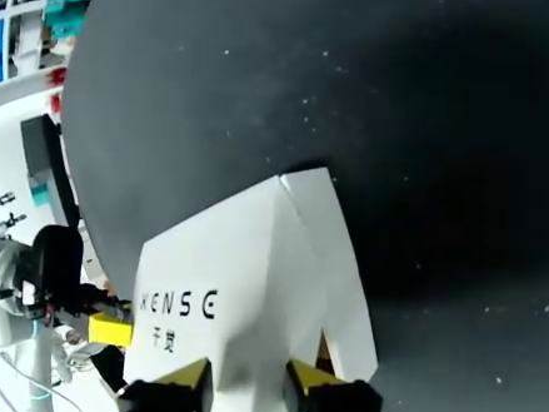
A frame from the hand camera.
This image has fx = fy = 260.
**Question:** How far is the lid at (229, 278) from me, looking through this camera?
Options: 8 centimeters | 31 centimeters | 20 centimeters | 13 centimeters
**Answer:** 13 centimeters

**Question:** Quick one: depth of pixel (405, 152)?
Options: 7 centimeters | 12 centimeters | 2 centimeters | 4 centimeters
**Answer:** 12 centimeters

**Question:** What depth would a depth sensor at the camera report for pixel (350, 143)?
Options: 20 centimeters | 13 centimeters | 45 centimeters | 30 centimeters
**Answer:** 13 centimeters

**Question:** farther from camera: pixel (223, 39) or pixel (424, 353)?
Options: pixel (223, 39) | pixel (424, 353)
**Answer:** pixel (223, 39)

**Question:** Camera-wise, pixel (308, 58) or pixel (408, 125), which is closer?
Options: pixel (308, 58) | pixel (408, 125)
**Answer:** pixel (408, 125)

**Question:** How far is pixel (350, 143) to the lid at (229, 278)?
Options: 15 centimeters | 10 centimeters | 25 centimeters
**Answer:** 10 centimeters

